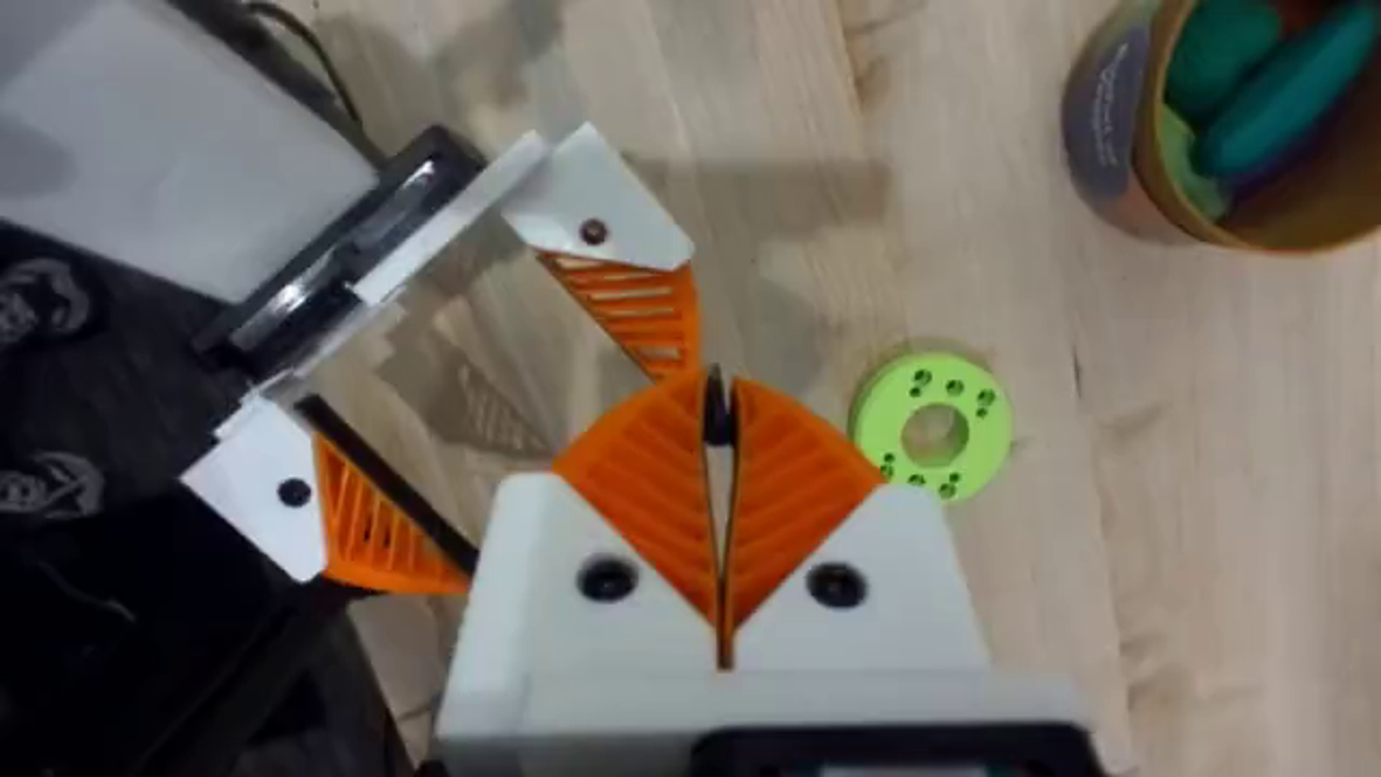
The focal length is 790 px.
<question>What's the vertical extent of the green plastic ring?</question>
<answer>about 0.021 m</answer>
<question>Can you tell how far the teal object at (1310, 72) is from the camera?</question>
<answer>about 0.363 m</answer>
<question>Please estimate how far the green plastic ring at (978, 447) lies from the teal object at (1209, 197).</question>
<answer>about 0.171 m</answer>
